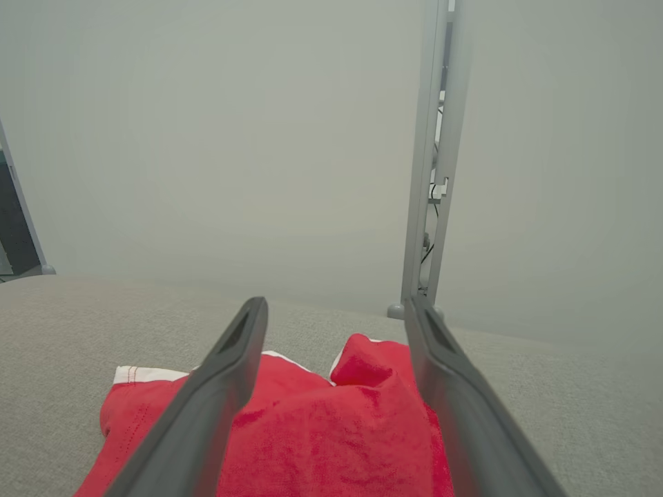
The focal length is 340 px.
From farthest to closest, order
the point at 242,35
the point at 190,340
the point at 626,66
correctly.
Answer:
the point at 242,35
the point at 626,66
the point at 190,340

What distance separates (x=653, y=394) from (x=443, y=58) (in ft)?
1.72

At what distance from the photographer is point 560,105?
0.53 metres

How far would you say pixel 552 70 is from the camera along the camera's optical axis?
517 millimetres

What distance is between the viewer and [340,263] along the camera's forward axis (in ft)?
2.33

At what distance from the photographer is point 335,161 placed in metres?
0.65

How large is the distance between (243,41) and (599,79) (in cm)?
56.8

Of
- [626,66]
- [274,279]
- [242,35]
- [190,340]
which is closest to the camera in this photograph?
[190,340]

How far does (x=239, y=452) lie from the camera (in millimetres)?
164

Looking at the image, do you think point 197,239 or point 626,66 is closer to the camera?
point 626,66

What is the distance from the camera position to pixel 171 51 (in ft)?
2.15

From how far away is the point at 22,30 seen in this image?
28.12 inches

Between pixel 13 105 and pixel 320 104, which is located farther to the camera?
pixel 13 105

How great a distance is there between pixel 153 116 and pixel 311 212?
1.229 ft

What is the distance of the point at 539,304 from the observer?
629 millimetres

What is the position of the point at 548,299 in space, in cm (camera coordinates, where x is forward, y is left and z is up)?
(62.2, -40.2, -9.5)

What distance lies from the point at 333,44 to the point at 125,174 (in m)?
0.52

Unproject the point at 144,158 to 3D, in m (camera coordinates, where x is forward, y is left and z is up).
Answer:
(0.742, 0.400, 0.192)

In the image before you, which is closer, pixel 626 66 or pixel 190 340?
pixel 190 340

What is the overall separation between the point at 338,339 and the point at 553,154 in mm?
466

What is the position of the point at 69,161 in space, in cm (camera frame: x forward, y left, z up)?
(79.1, 60.5, 20.2)

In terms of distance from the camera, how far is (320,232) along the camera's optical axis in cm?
69.8

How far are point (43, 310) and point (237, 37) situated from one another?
1.735 ft
